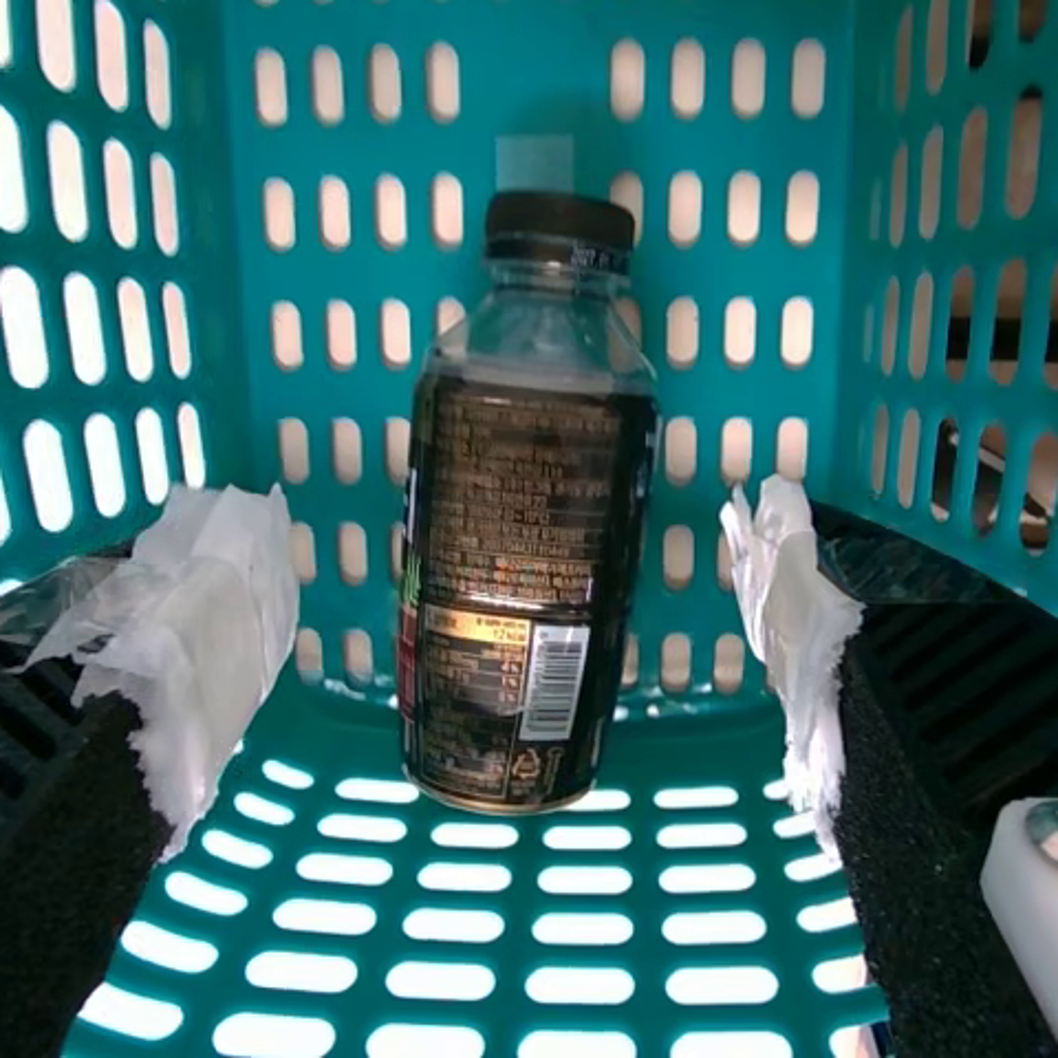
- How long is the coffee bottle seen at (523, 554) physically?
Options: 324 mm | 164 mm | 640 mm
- 164 mm
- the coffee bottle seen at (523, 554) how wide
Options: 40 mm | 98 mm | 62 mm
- 62 mm
